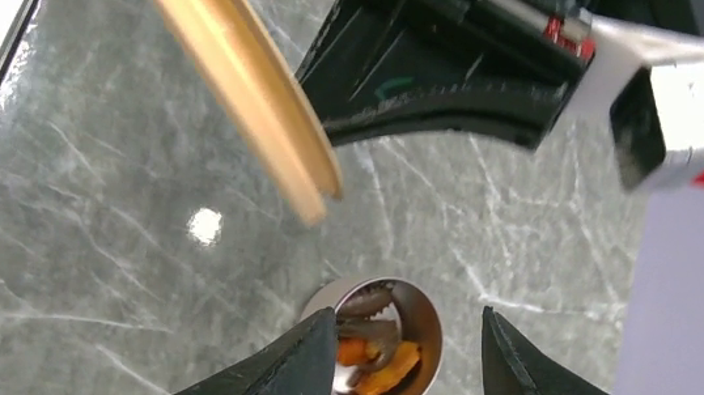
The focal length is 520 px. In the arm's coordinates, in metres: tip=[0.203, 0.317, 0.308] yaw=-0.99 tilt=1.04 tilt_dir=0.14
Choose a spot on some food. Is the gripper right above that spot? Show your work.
Food: pixel (372, 385)
Where the gripper would land: (194, 289)
Offset right in the picture ≈ 0.142 m
Offset up in the picture ≈ -0.087 m
Picture right, in the arm's axes = (cos(yaw), sin(yaw)) = (cos(-0.99), sin(-0.99)) = (0.549, -0.836)
Picture up, in the arm's axes = (-sin(yaw), cos(yaw)) = (0.836, 0.549)
Move = offset right × picture right + offset up × picture up = 0.142 × (0.549, -0.836) + (-0.087) × (0.836, 0.549) = (0.005, -0.166) m
Target = tip + move = (0.203, 0.317) + (0.005, -0.166) = (0.208, 0.151) m
Length of the move = √(0.005² + (-0.166)²) = 0.166 m
Lined up (within 0.02 m)? 0.166 ≥ 0.02, so no
